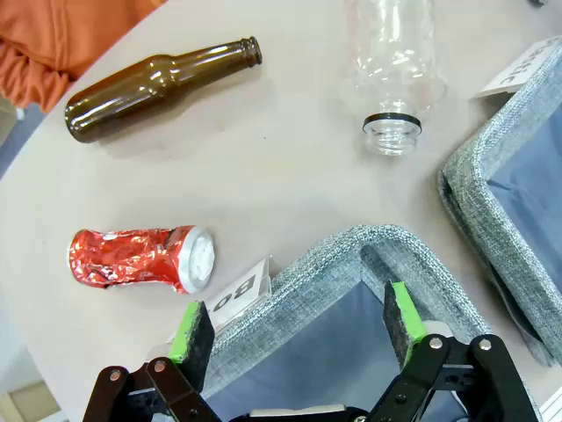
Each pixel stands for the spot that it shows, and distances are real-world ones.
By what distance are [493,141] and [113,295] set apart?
1.103 ft

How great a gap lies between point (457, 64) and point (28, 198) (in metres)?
0.50

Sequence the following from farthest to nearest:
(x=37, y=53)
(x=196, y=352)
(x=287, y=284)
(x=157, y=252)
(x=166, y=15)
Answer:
(x=37, y=53) → (x=166, y=15) → (x=157, y=252) → (x=287, y=284) → (x=196, y=352)

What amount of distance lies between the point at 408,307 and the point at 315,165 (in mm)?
161

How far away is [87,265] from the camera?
0.756ft

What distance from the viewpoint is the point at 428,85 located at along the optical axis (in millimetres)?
246

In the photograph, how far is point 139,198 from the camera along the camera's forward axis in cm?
27.9

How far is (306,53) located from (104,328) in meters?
0.33

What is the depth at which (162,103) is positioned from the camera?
9.84 inches

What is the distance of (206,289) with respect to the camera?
260mm

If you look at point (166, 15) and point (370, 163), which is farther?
point (166, 15)

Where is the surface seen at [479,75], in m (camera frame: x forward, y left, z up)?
(0.239, -0.187, 0.132)

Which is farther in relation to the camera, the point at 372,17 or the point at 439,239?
the point at 372,17

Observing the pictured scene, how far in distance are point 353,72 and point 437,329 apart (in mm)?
230

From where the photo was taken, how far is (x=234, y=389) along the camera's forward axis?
0.794ft

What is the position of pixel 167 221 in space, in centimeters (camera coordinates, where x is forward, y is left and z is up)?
(27.2, 10.2, -0.5)

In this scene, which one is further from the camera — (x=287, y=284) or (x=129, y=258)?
(x=129, y=258)

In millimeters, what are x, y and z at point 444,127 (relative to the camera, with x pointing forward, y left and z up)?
(241, -139, 76)

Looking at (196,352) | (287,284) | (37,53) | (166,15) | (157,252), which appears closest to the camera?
(196,352)

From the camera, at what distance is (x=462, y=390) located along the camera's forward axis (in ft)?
0.28

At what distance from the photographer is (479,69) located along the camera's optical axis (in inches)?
9.42

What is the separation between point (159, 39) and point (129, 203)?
0.18 meters

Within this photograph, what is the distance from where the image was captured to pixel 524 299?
0.16 m
